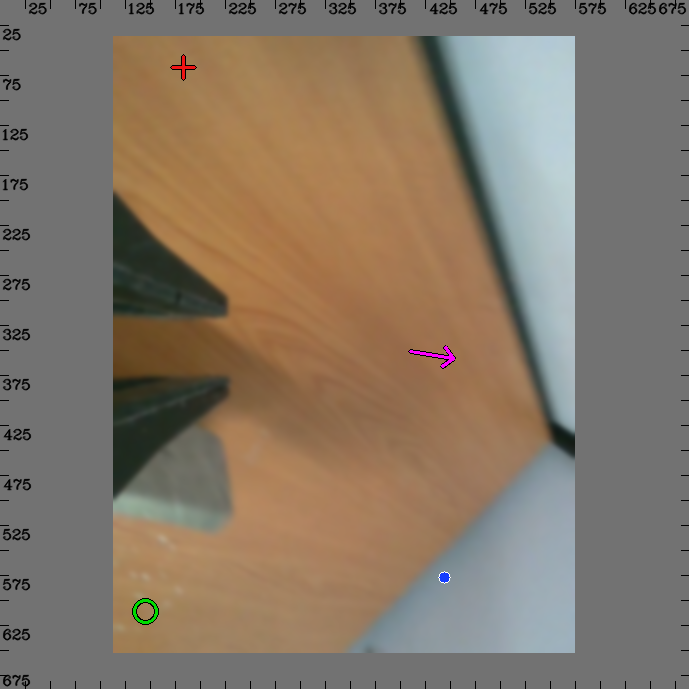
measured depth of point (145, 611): 34.2 cm
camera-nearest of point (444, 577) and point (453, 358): Point (453, 358)
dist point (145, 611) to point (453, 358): 38.0 cm
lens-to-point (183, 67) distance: 18.1 cm
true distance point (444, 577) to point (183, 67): 76.8 cm
